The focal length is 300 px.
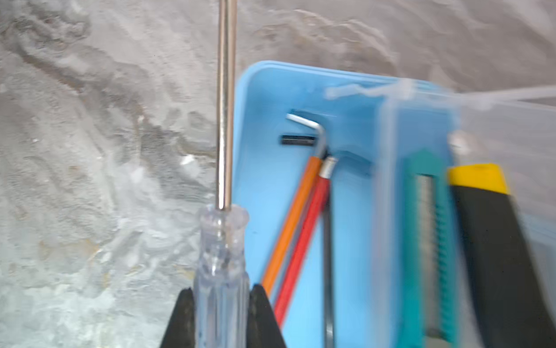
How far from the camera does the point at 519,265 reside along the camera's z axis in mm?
210

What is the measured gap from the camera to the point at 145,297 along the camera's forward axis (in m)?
0.26

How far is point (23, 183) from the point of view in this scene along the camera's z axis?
0.25m

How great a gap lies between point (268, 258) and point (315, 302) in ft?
0.17

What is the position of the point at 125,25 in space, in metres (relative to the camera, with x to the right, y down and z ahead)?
(-0.164, -0.149, 0.280)

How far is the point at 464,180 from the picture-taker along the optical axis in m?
0.22

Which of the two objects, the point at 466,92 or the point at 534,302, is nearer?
the point at 534,302

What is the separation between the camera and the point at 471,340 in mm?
212

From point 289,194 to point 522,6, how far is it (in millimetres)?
295

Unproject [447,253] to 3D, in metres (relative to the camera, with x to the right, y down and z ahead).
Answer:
(0.097, 0.042, 0.210)

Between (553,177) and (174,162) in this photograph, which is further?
(553,177)

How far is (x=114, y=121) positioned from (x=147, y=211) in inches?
3.57

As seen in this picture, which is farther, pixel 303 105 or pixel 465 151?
pixel 303 105

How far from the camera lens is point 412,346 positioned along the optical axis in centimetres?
19.8

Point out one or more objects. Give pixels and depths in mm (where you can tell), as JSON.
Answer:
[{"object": "screwdriver", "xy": [225, 81]}, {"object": "blue box", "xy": [268, 95], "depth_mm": 267}]

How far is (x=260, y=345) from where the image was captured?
2.77 inches

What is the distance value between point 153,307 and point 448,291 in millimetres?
217

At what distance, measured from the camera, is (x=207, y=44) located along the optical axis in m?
0.29
